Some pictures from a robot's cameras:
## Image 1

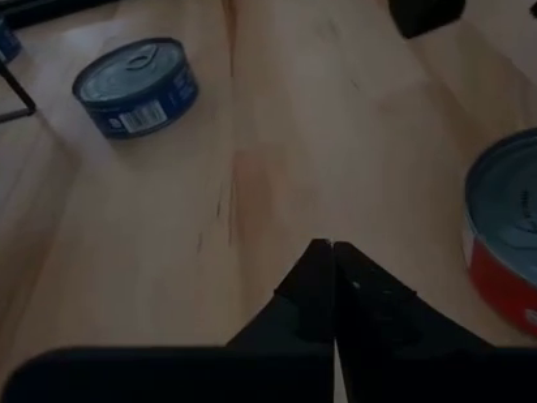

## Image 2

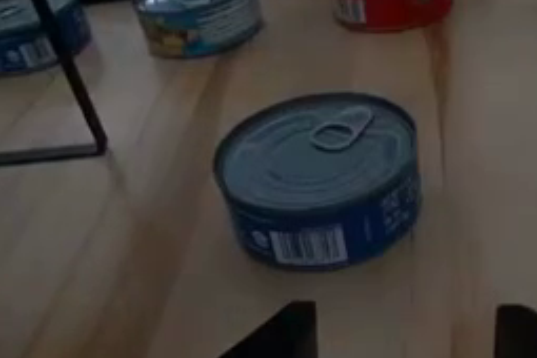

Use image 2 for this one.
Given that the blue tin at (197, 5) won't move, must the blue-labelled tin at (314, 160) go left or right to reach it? Left.
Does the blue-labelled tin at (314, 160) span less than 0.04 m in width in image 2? No.
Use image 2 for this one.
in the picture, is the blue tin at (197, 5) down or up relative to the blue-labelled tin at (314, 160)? Up.
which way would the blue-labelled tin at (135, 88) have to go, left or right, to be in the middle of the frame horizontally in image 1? Right.
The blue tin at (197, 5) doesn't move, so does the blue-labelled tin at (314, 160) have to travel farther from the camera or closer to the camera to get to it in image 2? Farther.
